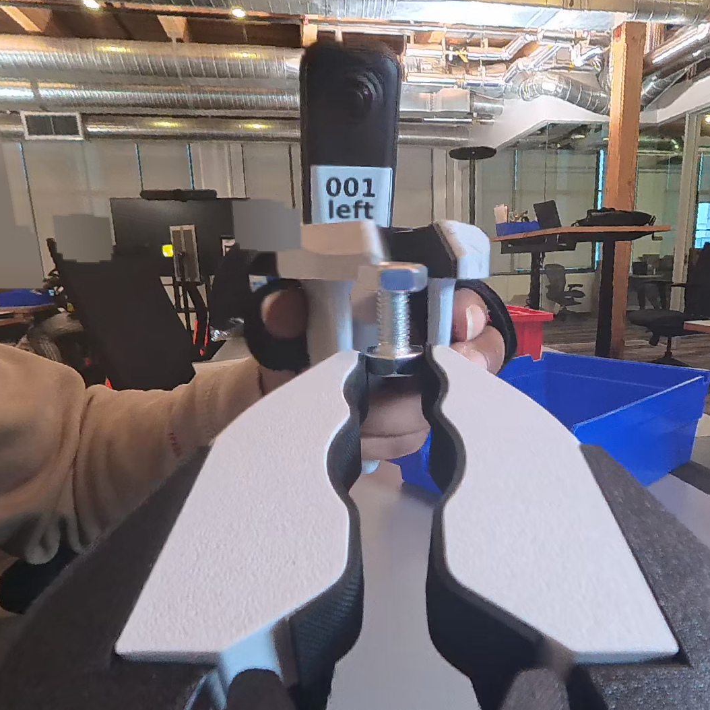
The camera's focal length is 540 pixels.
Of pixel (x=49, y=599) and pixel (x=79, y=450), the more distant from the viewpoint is pixel (x=79, y=450).
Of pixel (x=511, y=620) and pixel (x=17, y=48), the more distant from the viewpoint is pixel (x=17, y=48).
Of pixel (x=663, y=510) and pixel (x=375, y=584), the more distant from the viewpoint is pixel (x=375, y=584).
